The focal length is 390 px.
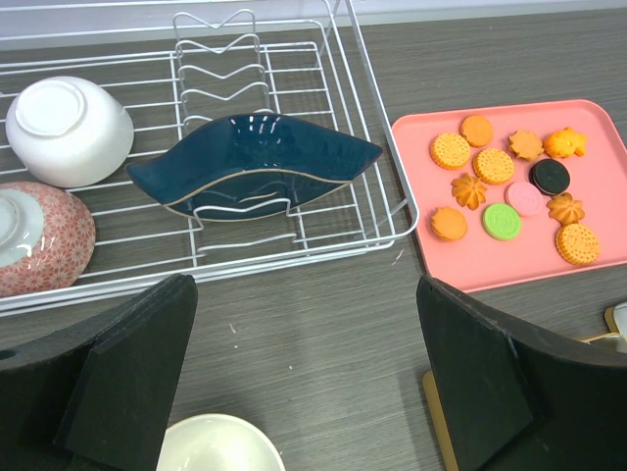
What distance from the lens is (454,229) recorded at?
1.355ft

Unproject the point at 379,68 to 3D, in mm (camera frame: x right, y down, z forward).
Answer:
(85, -220, 498)

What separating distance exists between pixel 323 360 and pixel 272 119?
0.226m

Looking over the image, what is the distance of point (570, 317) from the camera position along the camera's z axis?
1.356 feet

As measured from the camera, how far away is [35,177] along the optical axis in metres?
0.386

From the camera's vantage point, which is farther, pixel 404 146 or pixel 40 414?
pixel 404 146

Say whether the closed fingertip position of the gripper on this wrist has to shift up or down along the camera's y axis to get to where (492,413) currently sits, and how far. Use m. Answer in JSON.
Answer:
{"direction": "down", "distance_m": 0.023}

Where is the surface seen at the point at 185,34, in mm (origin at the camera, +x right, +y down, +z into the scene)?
(-158, -249, 469)

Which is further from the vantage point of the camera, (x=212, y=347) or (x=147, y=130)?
(x=147, y=130)

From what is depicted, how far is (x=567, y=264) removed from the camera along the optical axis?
0.432m

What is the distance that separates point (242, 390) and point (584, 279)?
1.283 ft

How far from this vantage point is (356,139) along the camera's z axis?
1.044 ft

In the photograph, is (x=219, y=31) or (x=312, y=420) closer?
(x=312, y=420)

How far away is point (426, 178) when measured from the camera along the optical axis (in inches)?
17.67

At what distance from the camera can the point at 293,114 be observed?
45.2 centimetres

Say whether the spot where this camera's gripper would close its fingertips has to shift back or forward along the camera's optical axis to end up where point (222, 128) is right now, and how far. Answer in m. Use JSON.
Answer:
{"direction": "forward", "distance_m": 0.127}

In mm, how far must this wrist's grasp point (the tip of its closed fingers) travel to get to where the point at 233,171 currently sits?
160

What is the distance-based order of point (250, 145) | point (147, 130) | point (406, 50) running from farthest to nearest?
point (406, 50), point (147, 130), point (250, 145)

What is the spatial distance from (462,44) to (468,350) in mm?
546

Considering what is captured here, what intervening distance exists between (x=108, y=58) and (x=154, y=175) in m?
0.250

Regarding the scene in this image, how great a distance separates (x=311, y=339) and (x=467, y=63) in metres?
0.422

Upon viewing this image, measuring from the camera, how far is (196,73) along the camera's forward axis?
45.4 centimetres

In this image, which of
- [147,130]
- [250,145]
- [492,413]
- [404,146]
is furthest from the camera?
[404,146]

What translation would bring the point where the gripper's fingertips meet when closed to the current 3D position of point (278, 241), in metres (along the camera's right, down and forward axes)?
(-0.034, -0.014, 0.253)

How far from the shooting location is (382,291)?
1.310ft

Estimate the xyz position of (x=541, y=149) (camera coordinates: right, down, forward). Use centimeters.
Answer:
(27.8, -10.8, 46.7)

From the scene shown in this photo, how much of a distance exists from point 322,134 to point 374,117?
19.8 centimetres
